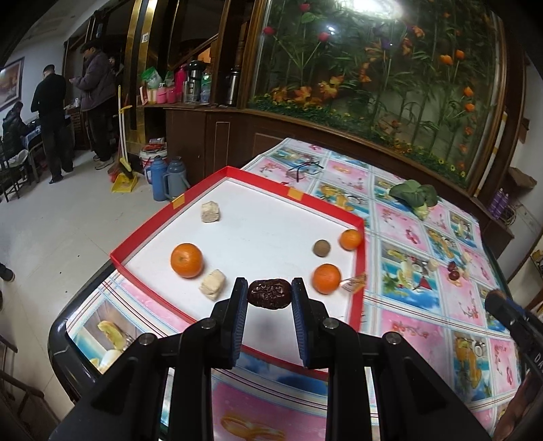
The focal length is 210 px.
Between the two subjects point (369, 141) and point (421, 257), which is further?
point (369, 141)

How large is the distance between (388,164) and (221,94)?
49.73 inches

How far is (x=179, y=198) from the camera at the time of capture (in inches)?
10.41

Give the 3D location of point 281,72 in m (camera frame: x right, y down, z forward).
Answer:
(0.083, -1.051, 1.114)

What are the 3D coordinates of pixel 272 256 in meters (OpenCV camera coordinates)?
(0.004, 0.033, 0.254)

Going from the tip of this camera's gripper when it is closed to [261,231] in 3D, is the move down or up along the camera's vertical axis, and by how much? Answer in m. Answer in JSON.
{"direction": "up", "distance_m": 0.032}

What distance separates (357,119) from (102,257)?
6.127 feet

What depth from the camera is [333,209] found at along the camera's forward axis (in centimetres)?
33.4

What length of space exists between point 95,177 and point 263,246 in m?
2.48

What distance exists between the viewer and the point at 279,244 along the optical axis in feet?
0.90

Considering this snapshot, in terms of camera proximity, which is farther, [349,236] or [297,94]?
[297,94]

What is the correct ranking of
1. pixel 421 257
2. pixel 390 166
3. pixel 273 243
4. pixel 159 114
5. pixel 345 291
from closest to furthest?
pixel 345 291 < pixel 273 243 < pixel 421 257 < pixel 390 166 < pixel 159 114

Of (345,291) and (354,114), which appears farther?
(354,114)

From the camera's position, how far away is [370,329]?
200 mm

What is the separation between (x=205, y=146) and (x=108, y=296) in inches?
55.52

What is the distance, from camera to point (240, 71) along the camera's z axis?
3.711ft

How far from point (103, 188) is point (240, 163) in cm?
142.9

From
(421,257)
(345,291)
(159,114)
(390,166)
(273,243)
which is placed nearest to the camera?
(345,291)

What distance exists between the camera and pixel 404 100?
93.1cm

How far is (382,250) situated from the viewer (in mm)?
312

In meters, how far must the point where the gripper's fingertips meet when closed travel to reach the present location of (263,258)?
0.12

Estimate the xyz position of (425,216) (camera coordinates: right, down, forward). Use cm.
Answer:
(39.0, -3.3, 41.7)

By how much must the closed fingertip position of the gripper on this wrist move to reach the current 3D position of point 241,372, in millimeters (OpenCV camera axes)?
(-24, 90, 20)

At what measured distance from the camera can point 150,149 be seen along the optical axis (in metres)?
1.52

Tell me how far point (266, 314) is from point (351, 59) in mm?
1411

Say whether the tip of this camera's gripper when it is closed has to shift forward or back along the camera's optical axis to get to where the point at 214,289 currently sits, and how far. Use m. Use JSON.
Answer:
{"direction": "forward", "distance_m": 0.051}

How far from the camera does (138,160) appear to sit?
162.4 cm
